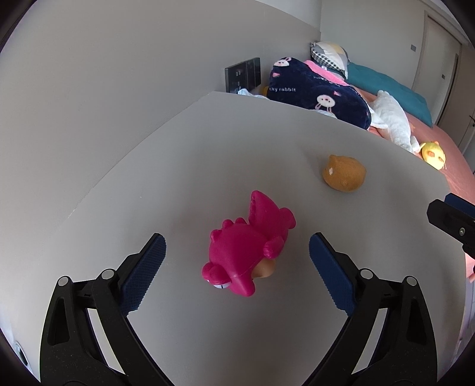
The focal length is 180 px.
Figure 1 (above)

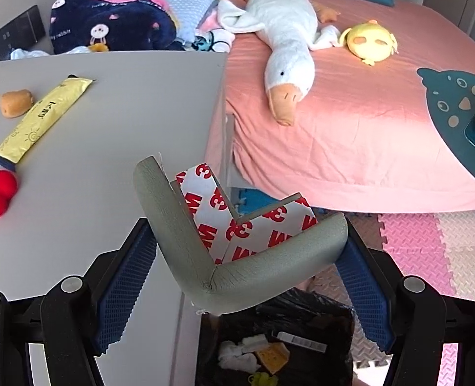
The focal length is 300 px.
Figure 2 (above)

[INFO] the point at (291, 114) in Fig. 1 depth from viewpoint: 9.9 inches
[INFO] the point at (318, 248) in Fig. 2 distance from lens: 3.7 inches
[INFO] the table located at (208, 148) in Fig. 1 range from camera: 7.9 inches
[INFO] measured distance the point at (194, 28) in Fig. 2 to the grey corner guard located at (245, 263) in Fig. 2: 33.8 inches
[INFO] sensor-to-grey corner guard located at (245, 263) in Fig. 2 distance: 3.5 inches
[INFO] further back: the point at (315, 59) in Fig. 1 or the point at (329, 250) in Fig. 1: The point at (315, 59) in Fig. 1
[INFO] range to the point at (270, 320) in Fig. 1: 3.7 inches
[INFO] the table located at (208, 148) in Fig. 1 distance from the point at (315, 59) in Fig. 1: 65.2 inches
